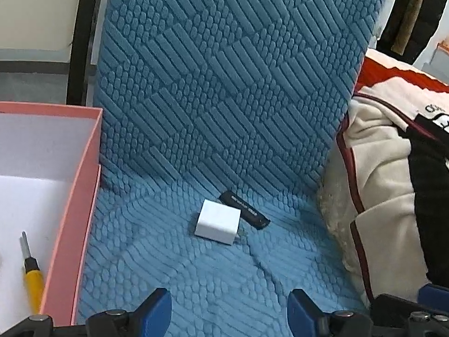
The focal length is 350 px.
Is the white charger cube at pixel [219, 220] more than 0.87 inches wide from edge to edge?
yes
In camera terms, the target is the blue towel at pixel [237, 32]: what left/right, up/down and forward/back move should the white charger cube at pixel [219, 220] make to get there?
0.9 inches to the right / 9.4 inches up / 2.0 inches back
